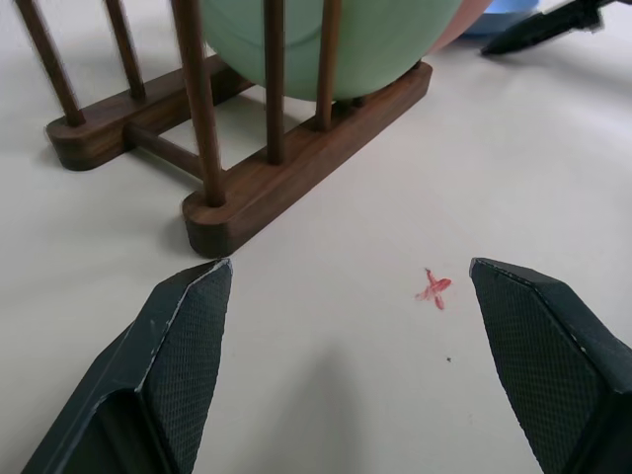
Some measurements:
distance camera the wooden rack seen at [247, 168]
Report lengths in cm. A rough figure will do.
about 17 centimetres

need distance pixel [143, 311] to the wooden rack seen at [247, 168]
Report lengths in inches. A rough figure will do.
about 4 inches

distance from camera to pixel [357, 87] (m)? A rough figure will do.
about 0.20 metres

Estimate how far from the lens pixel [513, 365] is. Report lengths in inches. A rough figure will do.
about 3 inches

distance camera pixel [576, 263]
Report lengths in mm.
about 172 millimetres

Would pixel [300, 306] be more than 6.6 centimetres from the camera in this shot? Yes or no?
yes

